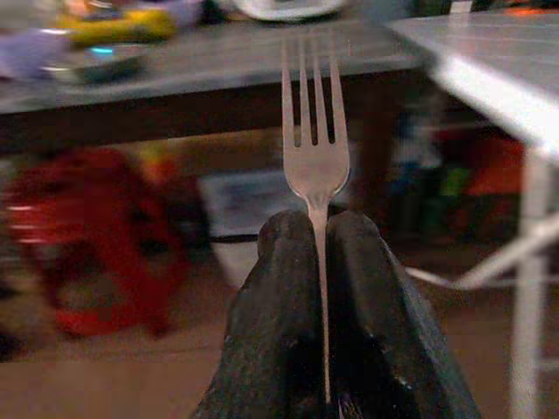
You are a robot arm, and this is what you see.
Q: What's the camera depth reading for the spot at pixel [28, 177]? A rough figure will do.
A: roughly 89 cm
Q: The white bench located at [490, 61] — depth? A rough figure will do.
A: roughly 44 cm
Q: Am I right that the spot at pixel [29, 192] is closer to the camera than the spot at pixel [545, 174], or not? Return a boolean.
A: false
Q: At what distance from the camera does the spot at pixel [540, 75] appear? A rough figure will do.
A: roughly 37 cm
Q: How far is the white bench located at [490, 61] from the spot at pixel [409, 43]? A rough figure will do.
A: roughly 23 cm
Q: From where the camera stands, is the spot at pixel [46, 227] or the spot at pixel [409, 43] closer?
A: the spot at pixel [409, 43]
